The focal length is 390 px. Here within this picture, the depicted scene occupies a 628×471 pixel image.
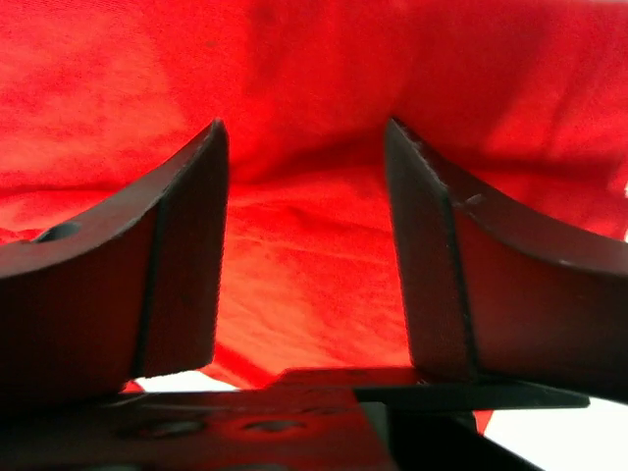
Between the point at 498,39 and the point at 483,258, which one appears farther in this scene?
the point at 498,39

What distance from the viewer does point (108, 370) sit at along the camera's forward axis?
70 millimetres

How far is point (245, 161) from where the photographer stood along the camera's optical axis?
0.492 ft

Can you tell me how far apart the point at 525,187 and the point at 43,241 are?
13.4cm

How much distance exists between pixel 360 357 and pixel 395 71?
5.03 inches

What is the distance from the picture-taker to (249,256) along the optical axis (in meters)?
0.17

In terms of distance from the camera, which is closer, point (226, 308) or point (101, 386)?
point (101, 386)

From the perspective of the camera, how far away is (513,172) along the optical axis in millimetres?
127

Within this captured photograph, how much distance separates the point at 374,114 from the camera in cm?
13.1

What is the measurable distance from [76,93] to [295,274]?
12.2 cm

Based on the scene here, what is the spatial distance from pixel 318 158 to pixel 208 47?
5.6 cm

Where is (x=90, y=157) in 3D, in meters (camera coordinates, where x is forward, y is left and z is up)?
(0.174, 0.104, 0.037)

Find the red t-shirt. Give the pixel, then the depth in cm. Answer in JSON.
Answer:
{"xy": [305, 255], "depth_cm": 16.2}

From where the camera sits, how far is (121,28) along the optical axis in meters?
0.14

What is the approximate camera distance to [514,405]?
0.243 feet

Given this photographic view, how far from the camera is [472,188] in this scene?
8.8cm

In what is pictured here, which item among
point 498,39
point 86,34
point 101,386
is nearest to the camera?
point 101,386

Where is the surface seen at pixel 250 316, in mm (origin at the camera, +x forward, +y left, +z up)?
(189, 33, -39)
